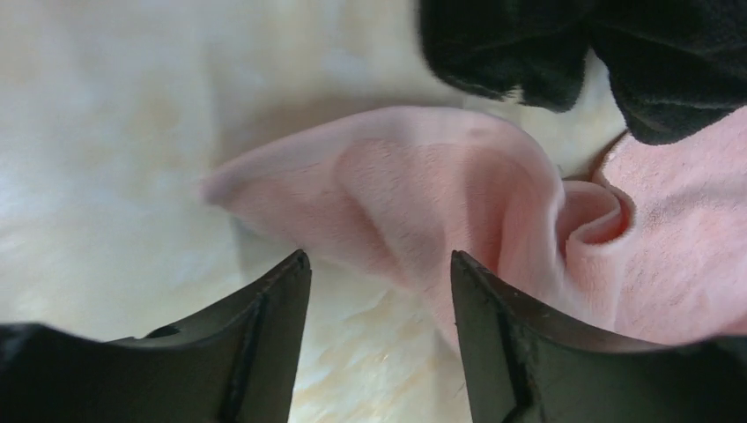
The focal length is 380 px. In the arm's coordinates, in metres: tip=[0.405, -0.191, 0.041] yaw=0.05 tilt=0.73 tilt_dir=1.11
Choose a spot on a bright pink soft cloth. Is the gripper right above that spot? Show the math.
Bright pink soft cloth: pixel (397, 185)
Spot straight below the gripper: (364, 247)
Offset right in the image ~ 0.013 m
Offset up in the image ~ 0.027 m
Image right, in the arm's axes = (cos(yaw), sin(yaw)) = (cos(0.05), sin(0.05)) = (0.999, 0.050)
Image up, in the arm's axes = (-sin(yaw), cos(yaw)) = (-0.050, 0.999)
Move = offset right * image right + offset up * image up = 0.013 * (0.999, 0.050) + 0.027 * (-0.050, 0.999) = (0.012, 0.028) m
Target = tip + move = (0.405, -0.191) + (0.012, 0.028) = (0.417, -0.163) m
Distance to move = sqrt(0.012**2 + 0.028**2) = 0.030 m
Lined up (within 0.02 m)? 0.030 >= 0.02, so no
